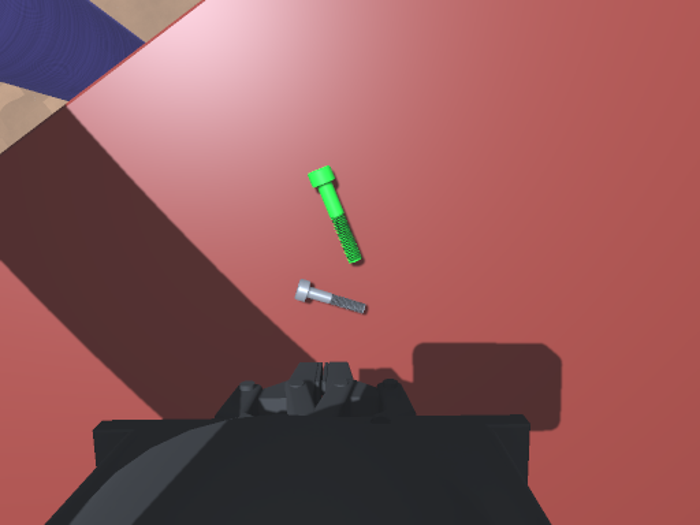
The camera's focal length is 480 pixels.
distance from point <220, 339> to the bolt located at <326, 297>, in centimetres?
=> ~6.3 centimetres
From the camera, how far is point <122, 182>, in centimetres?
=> ~24.4 centimetres
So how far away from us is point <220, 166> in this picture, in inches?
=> ~9.6 inches
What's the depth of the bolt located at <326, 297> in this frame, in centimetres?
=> ~25.2 centimetres
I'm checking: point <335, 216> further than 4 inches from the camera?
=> yep
